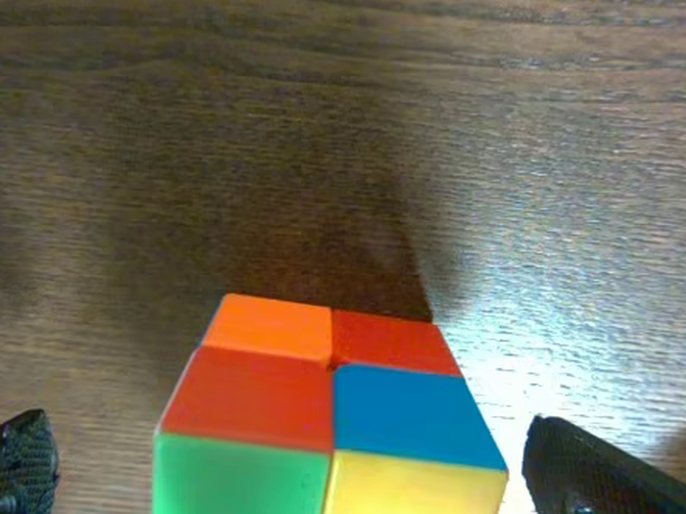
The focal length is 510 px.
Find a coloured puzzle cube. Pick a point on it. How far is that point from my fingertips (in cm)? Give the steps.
Where the fingertips would meet: pixel (295, 439), depth ~ 9.5 cm
Coloured puzzle cube: pixel (323, 435), depth ~ 7.2 cm
Ahead = object depth - fingertip depth = 7.2 - 9.5 = -2.3 cm
Right of the fingertips ~ 0.4 cm
Down from the fingertips ~ -0.9 cm
Distance = sqrt(ahead**2 + right**2 + down**2) = sqrt((-2.3)**2 + 0.4**2 + (-0.9)**2) = 2.5 cm
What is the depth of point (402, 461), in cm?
6.9
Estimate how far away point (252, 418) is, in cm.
7.3
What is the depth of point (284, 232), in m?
0.111
